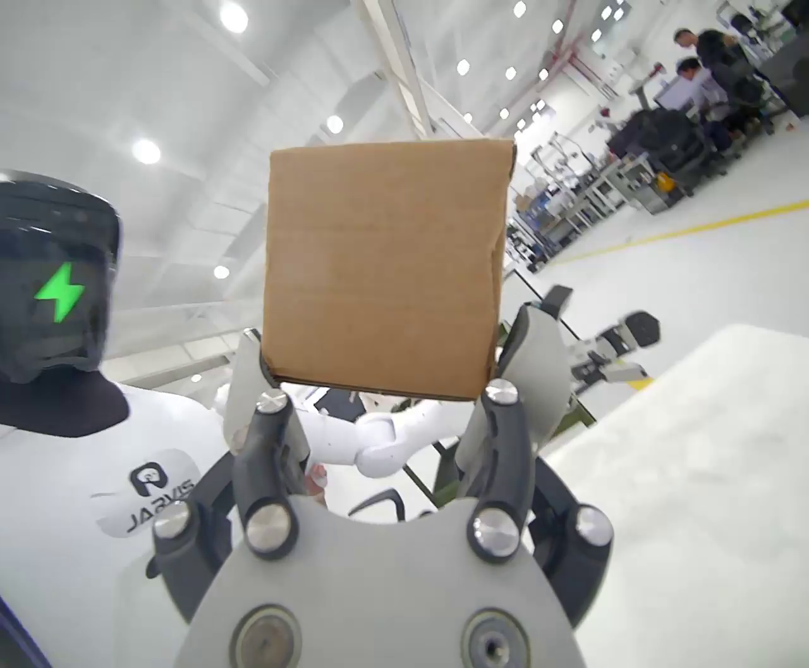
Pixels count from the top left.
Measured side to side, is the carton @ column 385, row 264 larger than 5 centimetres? Yep.
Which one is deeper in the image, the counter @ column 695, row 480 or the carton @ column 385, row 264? The counter.
